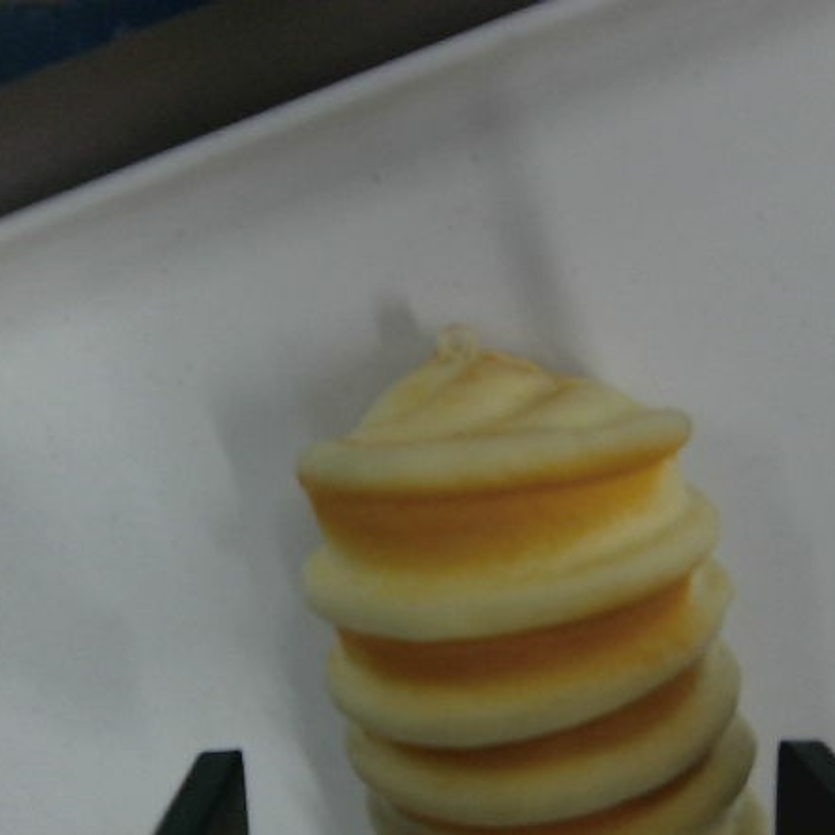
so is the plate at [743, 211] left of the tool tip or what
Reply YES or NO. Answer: NO
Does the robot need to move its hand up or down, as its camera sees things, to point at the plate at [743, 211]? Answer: up
